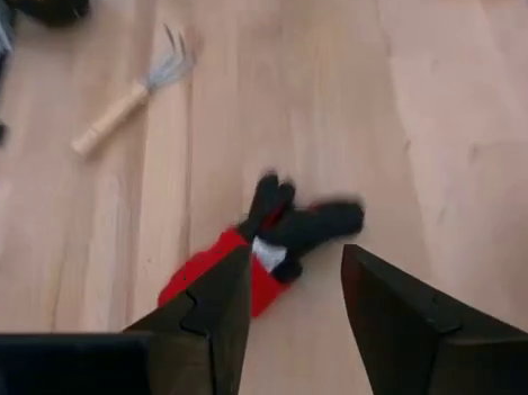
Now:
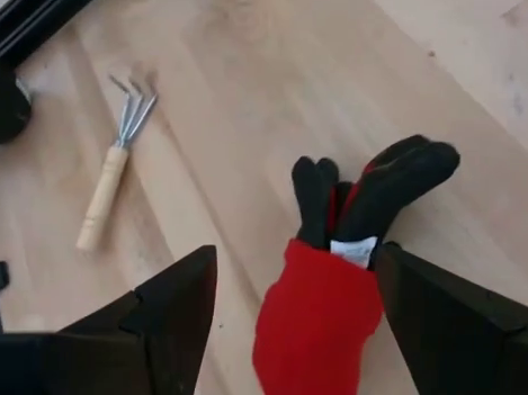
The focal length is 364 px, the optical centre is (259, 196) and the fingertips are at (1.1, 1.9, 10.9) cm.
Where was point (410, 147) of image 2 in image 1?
[335, 209]
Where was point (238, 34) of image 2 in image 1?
[281, 49]
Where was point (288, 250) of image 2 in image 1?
[225, 233]
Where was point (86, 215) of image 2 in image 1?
[91, 125]
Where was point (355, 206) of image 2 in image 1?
[283, 227]
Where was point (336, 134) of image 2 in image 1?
[308, 163]
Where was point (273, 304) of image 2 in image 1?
[192, 262]
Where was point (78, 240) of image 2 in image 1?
[75, 141]
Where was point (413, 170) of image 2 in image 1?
[327, 222]
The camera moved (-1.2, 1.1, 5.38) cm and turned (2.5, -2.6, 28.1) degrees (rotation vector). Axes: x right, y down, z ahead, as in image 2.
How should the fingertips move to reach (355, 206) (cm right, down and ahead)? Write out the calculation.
Match in image 1: (283, 227)
Lens distortion: small
With the camera's turn undone = (283, 227) rotated by (-2.5, 2.6, -28.1) degrees = (315, 224)
Disparity in x = 315 - 355 = -40 px
Pixels from centre = 315 - 259 = 56 px
Depth = (focal length * move right - pixels from centre * move ahead) / disparity = (364 * (-1.2) - 56 * 5.38) / (-40) = (-436.8 - 301.28) / (-40) = -738.08 / (-40) = 18.5 cm
Right of the camera = (x - centre x) * depth / focal length = (355 - 259) * 18.5 / 364 = 4.9 cm
Down from the camera = (y - centre y) * depth / focal length = (206 - 196) * 18.5 / 364 = 0.5 cm
Offset = (right, down, depth) - fingertips = (4.9, 0.5, 18.5) - (1.1, 1.9, 10.9) = (3.8, -1.4, 7.6) cm
Between the fingers? no
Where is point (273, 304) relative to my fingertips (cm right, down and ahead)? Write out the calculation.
Match in image 1: (192, 262)
Lens distortion: small
With the camera's turn undone = (192, 262) rotated by (-2.5, 2.6, -28.1) degrees = (251, 298)
Disparity in x = 251 - 273 = -22 px
Pixels from centre = 251 - 259 = -8 px
Depth = (focal length * move right - pixels from centre * move ahead) / disparity = (364 * (-1.2) - (-8) * 5.38) / (-22) = (-436.8 - (-43.04)) / (-22) = -393.76 / (-22) = 17.9 cm
Right of the camera = (x - centre x) * depth / focal length = (273 - 259) * 17.9 / 364 = 0.7 cm
Down from the camera = (y - centre y) * depth / focal length = (304 - 196) * 17.9 / 364 = 5.3 cm
Offset = (right, down, depth) - fingertips = (0.7, 5.3, 17.9) - (1.1, 1.9, 10.9) = (-0.4, 3.4, 7.0) cm
Between the fingers? no
